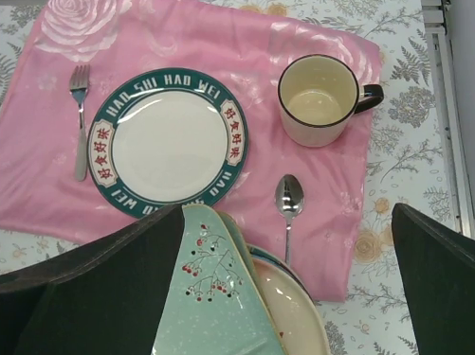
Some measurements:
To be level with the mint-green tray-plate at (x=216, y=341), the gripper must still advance 0.015 m.
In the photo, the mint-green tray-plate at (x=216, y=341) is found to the left of the gripper.
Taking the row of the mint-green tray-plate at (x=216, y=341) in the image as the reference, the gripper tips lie above it.
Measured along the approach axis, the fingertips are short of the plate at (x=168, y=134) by 0.254 m.
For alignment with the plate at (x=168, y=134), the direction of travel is left.
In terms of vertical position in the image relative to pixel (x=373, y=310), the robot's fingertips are further up.
